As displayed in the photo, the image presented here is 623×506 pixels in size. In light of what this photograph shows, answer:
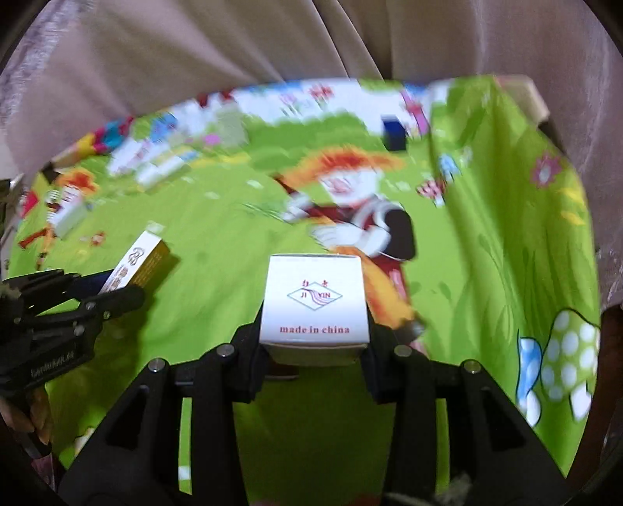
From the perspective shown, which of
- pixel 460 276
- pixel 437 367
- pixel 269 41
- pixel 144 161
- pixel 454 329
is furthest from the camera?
pixel 144 161

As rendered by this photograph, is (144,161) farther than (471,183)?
Yes

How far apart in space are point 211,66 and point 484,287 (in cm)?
54.5

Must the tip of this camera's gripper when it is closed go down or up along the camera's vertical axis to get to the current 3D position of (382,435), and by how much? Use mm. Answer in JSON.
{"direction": "down", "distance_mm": 64}

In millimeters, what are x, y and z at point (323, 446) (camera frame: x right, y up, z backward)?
(5, -106, -91)

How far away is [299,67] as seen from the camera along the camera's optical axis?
359mm

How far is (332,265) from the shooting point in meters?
0.099

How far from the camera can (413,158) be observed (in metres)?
0.251

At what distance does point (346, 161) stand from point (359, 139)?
0.059m

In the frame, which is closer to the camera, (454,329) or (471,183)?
(454,329)

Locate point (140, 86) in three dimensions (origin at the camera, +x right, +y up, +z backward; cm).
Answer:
(-42.1, 37.9, -36.6)

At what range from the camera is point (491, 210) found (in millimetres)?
151

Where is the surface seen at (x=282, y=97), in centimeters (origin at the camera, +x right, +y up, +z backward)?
(-6.0, 27.0, -38.4)

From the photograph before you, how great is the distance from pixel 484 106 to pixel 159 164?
482 mm

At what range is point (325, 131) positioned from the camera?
0.314m

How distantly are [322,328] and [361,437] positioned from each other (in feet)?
0.242

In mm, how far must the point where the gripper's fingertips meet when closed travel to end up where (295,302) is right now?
43

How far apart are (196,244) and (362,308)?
170 millimetres

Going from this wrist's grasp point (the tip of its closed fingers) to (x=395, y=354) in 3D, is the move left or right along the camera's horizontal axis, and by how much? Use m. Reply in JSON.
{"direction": "right", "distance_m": 0.027}

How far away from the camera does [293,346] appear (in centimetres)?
8.0

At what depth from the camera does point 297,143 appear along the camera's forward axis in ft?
1.011

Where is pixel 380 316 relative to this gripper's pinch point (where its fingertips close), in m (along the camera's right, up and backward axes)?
(0.039, -0.008, -0.008)

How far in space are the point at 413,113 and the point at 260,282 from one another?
1.065ft

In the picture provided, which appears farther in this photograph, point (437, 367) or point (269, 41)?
point (269, 41)

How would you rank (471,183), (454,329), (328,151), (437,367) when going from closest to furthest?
(437,367) < (454,329) < (471,183) < (328,151)

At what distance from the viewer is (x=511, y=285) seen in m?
0.120

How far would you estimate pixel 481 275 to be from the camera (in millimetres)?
133
